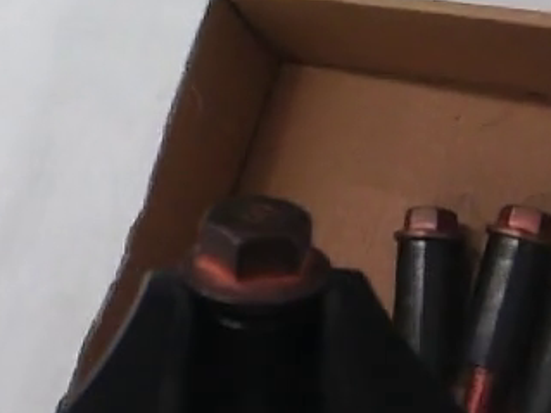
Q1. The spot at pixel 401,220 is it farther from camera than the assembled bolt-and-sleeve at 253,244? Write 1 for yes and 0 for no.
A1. 1

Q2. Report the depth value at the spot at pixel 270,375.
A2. 10.4 centimeters

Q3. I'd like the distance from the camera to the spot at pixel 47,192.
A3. 32.1 centimeters

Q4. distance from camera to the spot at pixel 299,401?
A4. 10.7 centimeters

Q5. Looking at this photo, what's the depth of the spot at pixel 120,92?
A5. 32.1 centimeters

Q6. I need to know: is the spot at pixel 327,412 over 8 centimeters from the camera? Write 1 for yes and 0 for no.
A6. 1

